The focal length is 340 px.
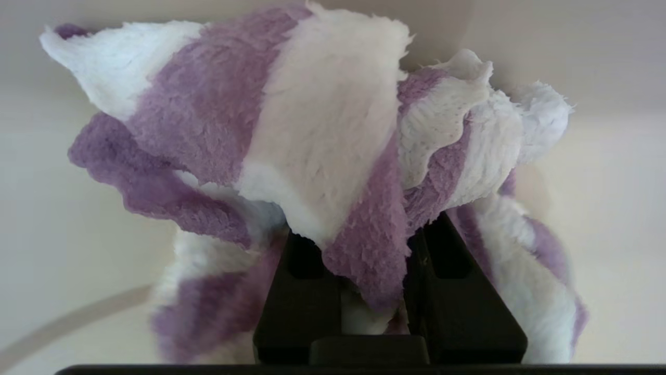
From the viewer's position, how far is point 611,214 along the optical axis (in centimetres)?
18.7

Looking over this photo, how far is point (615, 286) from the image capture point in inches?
7.27

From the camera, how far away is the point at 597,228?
18.6 centimetres

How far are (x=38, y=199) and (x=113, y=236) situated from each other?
3.0 centimetres

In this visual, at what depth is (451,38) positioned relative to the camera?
0.133 meters

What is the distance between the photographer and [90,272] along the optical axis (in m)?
0.136

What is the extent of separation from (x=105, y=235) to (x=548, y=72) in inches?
8.16

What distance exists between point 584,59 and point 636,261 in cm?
11.8

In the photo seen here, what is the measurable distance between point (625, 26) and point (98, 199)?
0.232m

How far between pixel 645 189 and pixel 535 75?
10.1 centimetres

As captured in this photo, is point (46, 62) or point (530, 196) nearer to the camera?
point (46, 62)

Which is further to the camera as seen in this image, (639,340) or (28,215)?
(639,340)

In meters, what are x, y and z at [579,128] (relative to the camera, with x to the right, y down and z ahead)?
(0.130, -0.034, 0.177)

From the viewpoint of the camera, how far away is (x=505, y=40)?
13.9 centimetres

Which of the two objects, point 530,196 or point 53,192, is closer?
point 53,192

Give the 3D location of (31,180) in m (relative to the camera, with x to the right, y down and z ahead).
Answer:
(-0.118, -0.005, 0.132)

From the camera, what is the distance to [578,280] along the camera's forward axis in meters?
0.181

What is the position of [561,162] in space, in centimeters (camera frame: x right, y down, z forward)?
(12.3, -1.6, 18.2)

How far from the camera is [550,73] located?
15.7cm

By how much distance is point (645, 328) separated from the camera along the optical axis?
0.186 metres

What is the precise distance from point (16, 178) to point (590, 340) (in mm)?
279
